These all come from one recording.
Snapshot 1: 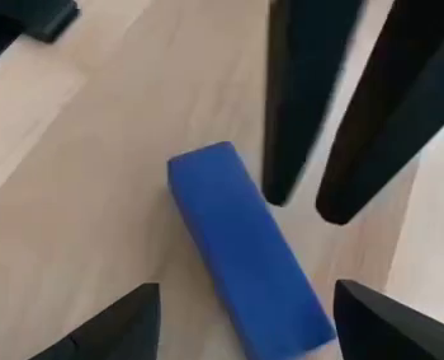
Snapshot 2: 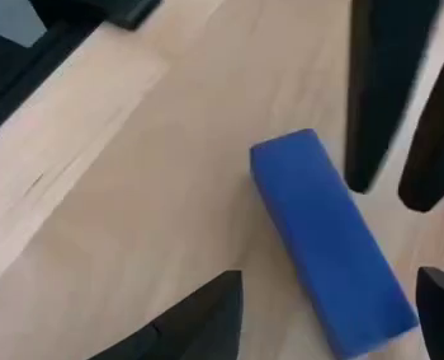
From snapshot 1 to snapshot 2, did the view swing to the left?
yes
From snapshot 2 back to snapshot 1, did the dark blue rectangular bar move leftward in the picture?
yes
